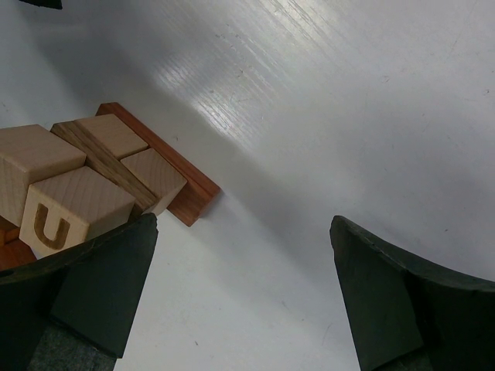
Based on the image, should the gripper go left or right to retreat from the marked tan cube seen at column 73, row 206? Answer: right
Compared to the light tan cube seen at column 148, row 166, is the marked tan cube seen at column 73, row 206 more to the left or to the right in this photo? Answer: left
